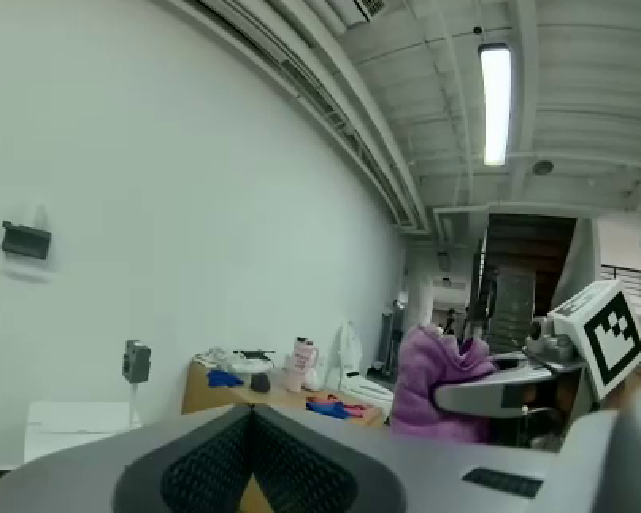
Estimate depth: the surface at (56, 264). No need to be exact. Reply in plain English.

Looks like 0.5 metres.

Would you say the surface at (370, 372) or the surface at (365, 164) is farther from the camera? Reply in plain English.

The surface at (370, 372), by depth.

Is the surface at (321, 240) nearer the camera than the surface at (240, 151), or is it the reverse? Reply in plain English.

That's the surface at (240, 151).

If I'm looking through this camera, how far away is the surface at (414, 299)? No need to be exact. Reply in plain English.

Depth: 4.6 metres.

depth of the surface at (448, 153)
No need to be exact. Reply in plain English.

The surface at (448, 153) sits about 2.5 metres away.

